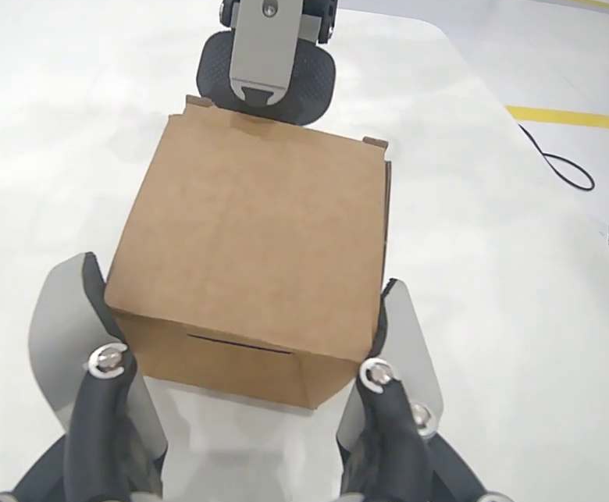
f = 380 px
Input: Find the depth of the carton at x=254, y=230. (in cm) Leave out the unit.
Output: 11.5
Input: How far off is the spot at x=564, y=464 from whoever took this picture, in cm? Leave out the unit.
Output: 18.0
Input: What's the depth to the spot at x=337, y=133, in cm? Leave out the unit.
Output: 32.0
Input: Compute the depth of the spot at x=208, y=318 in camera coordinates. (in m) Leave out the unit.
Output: 0.096
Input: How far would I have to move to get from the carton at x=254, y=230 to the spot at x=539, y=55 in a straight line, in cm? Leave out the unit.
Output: 257.3
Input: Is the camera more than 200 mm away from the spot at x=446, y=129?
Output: yes
